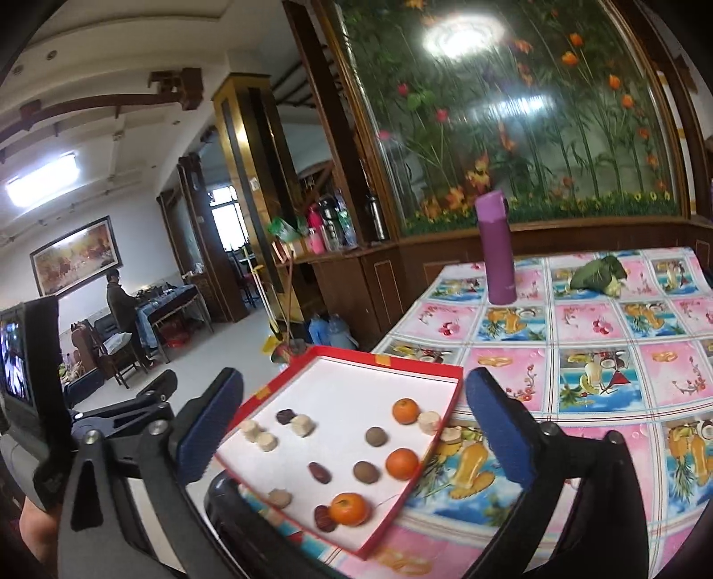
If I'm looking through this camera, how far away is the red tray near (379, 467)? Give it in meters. 0.25
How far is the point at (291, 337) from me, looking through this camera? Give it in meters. 2.35
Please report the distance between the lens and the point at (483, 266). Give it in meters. 0.68
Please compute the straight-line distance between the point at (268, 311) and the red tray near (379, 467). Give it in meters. 2.39
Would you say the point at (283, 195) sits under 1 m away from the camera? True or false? False.
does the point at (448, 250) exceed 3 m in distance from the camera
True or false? False.
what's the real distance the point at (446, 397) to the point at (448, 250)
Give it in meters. 1.24
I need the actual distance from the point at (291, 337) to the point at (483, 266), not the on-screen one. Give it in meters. 1.94
